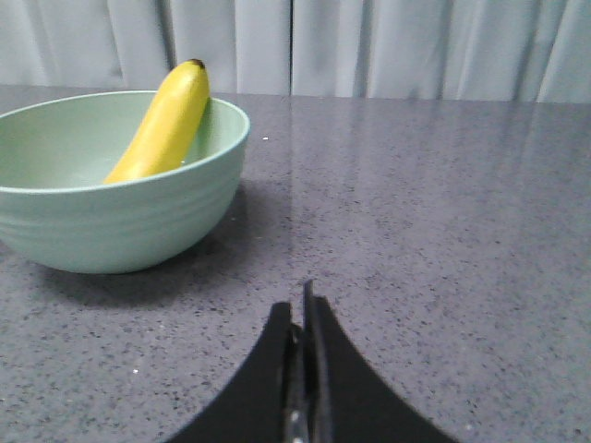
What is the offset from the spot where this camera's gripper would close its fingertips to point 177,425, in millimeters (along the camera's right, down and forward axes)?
(-59, 74, 109)

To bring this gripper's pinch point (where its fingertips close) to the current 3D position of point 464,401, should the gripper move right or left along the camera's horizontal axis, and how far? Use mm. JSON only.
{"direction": "right", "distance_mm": 86}

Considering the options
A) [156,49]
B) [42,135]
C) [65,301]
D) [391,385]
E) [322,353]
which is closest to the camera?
[322,353]

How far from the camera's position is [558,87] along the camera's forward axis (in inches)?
27.10

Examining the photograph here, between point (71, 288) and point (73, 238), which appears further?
point (71, 288)

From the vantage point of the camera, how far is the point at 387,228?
386mm

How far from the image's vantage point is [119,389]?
245 mm

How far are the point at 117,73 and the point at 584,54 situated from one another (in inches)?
28.29

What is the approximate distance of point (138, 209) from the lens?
0.258 meters

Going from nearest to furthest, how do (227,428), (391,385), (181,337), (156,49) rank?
(227,428) < (391,385) < (181,337) < (156,49)

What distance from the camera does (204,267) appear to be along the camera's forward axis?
0.338 m

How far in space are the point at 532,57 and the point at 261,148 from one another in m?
0.441

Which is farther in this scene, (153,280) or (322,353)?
(153,280)

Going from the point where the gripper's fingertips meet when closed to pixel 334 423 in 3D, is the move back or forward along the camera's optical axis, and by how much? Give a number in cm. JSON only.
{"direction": "back", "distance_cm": 5.1}

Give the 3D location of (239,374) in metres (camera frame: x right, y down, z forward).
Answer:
(-0.009, 0.029, 0.080)

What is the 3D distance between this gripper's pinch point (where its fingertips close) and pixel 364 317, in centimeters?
18.3

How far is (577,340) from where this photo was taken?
0.275m

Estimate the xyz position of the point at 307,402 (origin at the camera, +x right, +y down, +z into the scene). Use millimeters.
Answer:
(3, 43, 102)

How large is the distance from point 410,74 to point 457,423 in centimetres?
58.2

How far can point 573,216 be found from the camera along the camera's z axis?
0.403 m

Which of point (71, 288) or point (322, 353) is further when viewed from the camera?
point (71, 288)

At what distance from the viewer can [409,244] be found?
36.5 cm

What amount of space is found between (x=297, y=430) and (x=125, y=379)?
0.191 m

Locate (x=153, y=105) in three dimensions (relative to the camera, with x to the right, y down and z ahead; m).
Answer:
(-0.112, -0.085, 0.368)

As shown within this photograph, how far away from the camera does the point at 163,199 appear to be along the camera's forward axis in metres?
0.264

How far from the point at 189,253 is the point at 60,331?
104 millimetres

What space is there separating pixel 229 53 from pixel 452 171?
1.401ft
